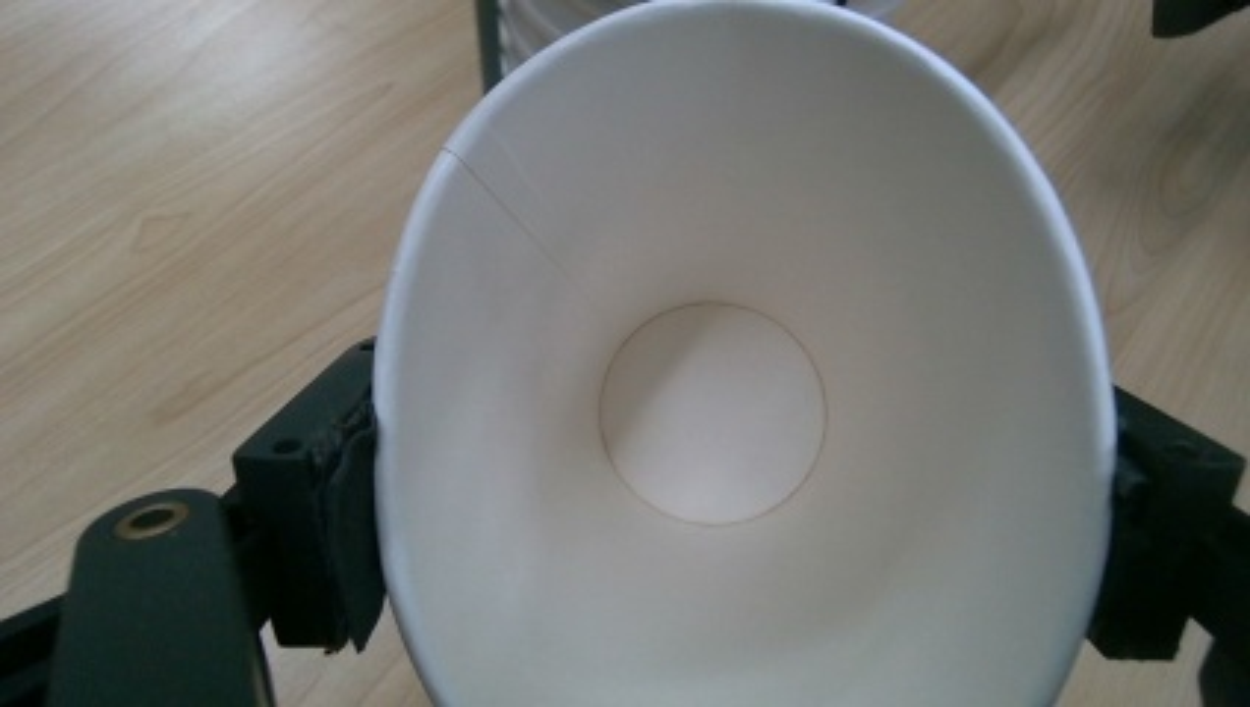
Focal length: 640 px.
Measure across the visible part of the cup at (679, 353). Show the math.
Actual size ≈ 8.2 cm
Endpoints: (378, 353), (1104, 353)
Size in pixels = 1104 - 378 = 726 px
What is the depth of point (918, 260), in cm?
9.1
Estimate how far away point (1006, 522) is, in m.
0.08
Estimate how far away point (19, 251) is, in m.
0.21
